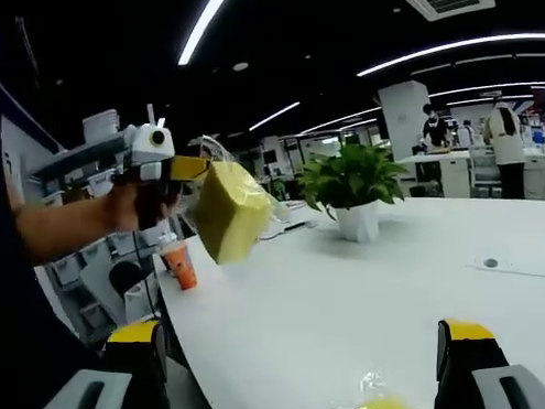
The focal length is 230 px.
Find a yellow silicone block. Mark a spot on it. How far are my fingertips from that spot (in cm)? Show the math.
Where the fingertips would meet: pixel (320, 317), depth ≈ 12.8 cm
Yellow silicone block: pixel (231, 213), depth ≈ 19.9 cm
Forward = object depth − fingertip depth = 19.9 − 12.8 = 7.1 cm
Right of the fingertips ≈ -7.3 cm
Down from the fingertips ≈ -6.4 cm
Distance = √(forward² + right² + down²) = √(7.1² + (-7.3)² + (-6.4)²) = 12.0 cm
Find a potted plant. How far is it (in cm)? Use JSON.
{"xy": [347, 182], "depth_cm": 69.5}
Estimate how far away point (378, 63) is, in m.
3.284
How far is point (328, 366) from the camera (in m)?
0.318
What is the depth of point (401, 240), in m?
0.690
